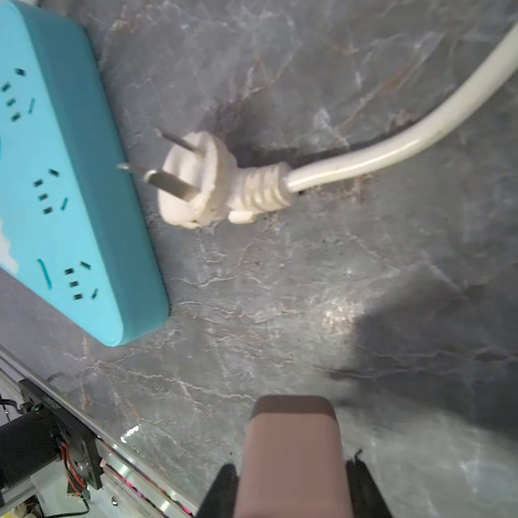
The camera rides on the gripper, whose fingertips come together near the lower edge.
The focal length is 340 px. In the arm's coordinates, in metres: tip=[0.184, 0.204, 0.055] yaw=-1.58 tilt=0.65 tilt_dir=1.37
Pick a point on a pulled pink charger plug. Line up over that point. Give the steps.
Pulled pink charger plug: pixel (290, 517)
Spot straight below the gripper: (360, 400)
Error right in the image ≈ 0.013 m (as if seen from straight overhead; perspective puts the point's pixel left of the landing spot)
Error up in the image ≈ 0.017 m (as if seen from straight overhead; perspective puts the point's pixel below the landing spot)
Image right, in the arm's axes = (cos(yaw), sin(yaw)) = (cos(-1.58), sin(-1.58)) = (-0.009, -1.000)
Image up, in the arm's axes = (-sin(yaw), cos(yaw)) = (1.000, -0.009)
Move = error right × image right + error up × image up = 0.013 × (-0.009, -1.000) + 0.017 × (1.000, -0.009) = (0.017, -0.013) m
Goal = tip + move = (0.184, 0.204) + (0.017, -0.013) = (0.201, 0.191) m
Length of the move = √(0.017² + (-0.013)²) = 0.021 m
Lined up to begin with (within 0.02 m)? 0.021 ≥ 0.02, so no
